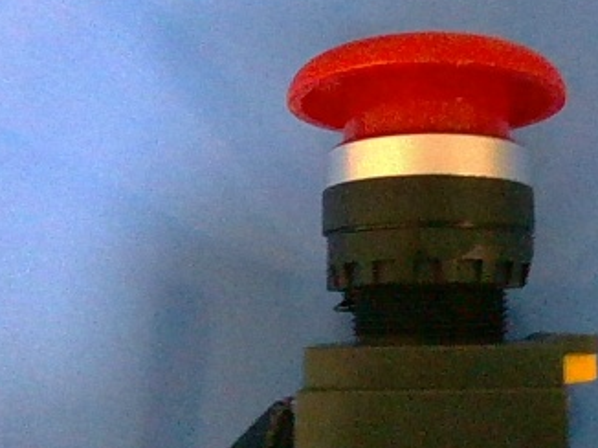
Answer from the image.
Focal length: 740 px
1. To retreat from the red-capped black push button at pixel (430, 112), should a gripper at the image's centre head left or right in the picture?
Left.
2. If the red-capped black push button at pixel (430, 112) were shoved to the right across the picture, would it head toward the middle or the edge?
The edge.
